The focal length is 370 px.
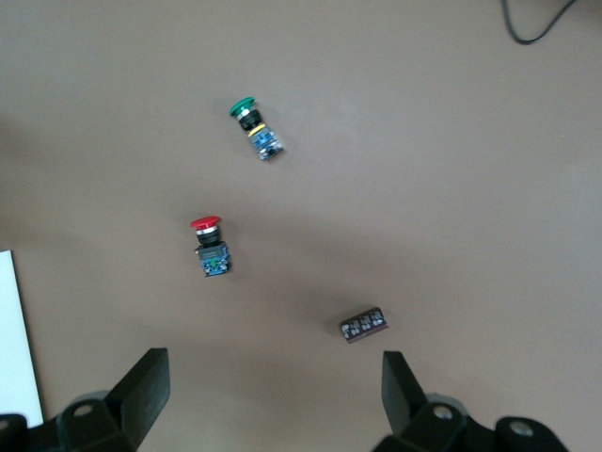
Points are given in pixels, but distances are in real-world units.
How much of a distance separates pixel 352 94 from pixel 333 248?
8.20 inches

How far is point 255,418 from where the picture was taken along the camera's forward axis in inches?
21.97

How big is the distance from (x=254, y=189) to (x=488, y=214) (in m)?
0.32

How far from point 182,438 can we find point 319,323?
0.29 metres

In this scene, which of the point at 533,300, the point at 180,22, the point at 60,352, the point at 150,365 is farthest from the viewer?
the point at 60,352

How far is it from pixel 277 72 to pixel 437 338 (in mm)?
434

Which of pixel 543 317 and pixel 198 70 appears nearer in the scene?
pixel 198 70

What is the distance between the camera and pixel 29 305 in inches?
21.47

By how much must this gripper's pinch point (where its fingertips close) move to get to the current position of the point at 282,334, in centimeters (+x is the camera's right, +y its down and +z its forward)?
(-2.0, 9.8, 37.2)

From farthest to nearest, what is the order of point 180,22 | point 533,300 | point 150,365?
point 533,300 → point 180,22 → point 150,365

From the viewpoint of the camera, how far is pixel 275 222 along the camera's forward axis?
20.12 inches

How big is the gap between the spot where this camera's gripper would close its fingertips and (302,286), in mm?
361

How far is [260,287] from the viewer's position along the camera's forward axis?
527 millimetres

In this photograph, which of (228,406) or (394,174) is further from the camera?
(228,406)

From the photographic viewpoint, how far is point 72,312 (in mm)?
544

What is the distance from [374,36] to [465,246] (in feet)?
1.00

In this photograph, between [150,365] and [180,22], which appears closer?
[150,365]

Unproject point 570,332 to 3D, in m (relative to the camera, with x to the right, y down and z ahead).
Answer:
(0.384, 0.151, 0.518)

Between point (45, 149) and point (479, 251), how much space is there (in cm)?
62.5

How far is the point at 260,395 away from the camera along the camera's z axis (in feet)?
1.81

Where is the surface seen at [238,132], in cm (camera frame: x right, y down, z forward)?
(-8.8, -12.9, 49.4)

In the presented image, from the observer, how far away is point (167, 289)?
1.748ft

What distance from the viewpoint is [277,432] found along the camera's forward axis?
560mm

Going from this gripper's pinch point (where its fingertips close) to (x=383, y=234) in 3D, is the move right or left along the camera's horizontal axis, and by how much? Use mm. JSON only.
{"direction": "right", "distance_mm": 122}

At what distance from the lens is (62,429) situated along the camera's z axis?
10.0 centimetres

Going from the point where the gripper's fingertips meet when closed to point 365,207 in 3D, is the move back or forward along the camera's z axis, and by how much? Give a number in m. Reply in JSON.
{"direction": "forward", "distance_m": 0.339}

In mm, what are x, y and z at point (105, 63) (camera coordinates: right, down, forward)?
(-266, -221, 486)
